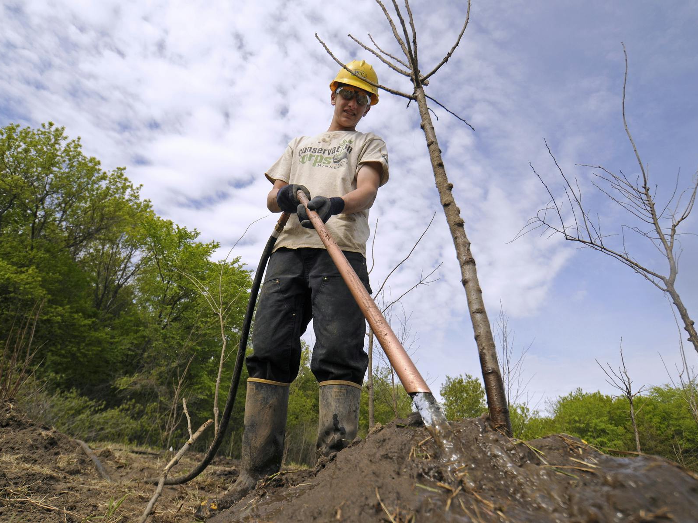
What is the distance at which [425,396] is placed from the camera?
1475 millimetres

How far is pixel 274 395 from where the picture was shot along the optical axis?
2390 millimetres

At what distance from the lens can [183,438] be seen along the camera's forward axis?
48.9 feet

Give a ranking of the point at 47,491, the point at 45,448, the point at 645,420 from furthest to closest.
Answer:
the point at 645,420, the point at 45,448, the point at 47,491

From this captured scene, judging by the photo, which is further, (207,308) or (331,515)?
(207,308)

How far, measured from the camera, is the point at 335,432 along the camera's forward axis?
82.6 inches

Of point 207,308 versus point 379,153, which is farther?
point 207,308

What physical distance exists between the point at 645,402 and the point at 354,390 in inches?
1127

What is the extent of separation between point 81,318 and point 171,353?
4.56 meters

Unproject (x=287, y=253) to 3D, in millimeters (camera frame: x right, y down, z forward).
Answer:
(-391, -52, 2666)

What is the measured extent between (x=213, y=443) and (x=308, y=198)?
5.44 feet

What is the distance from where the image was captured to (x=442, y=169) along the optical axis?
8.08ft

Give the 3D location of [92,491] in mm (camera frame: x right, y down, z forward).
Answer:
(-1657, 1488, 2698)

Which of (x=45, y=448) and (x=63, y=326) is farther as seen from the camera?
(x=63, y=326)

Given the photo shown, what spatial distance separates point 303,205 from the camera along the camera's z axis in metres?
2.41

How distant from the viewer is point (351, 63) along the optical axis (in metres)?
3.05

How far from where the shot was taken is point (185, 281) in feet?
63.2

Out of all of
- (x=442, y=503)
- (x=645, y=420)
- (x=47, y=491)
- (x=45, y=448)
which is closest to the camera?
(x=442, y=503)

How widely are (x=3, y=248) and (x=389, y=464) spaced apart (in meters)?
22.0

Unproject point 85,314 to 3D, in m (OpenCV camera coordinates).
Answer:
(-13.11, 2.62, 20.73)

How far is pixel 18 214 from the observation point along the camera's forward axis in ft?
61.9

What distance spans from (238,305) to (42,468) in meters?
13.2

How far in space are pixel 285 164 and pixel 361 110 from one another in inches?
26.8
